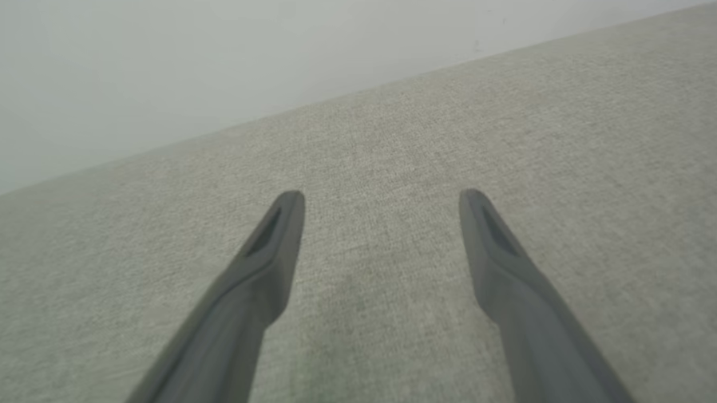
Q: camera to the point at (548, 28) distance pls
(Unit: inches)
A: 18.7
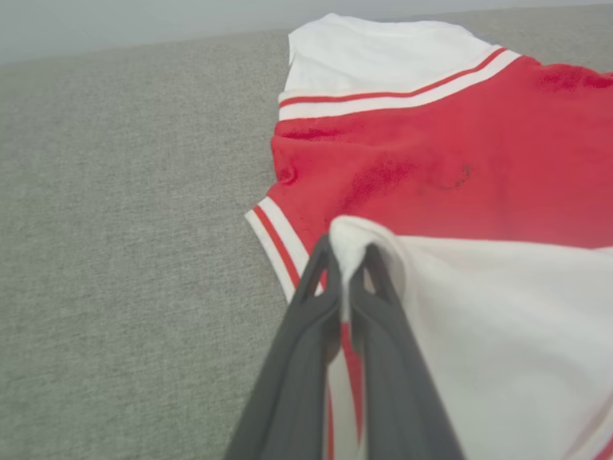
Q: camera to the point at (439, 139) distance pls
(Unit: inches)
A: 8.2
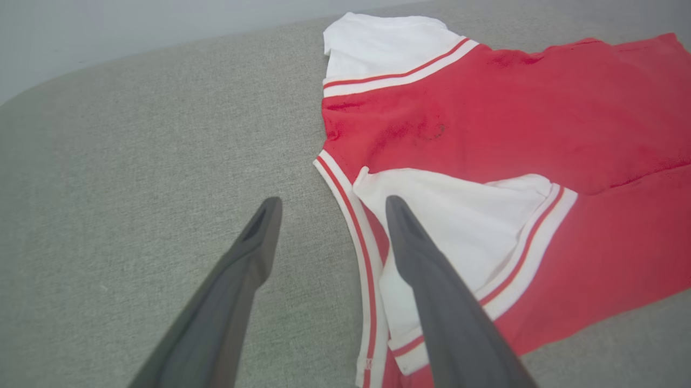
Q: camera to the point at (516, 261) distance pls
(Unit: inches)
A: 6.6
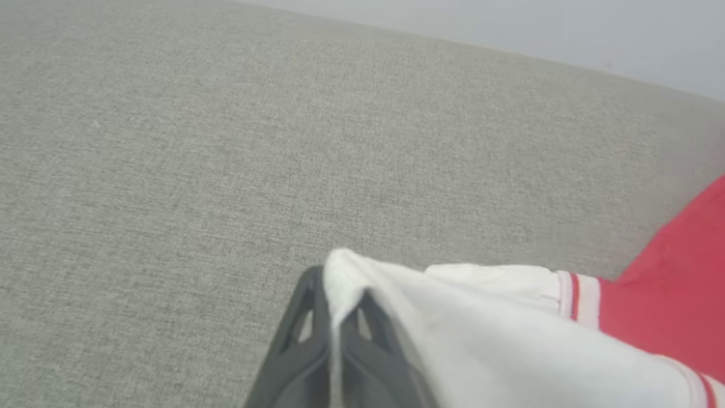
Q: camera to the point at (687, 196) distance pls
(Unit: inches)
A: 11.1
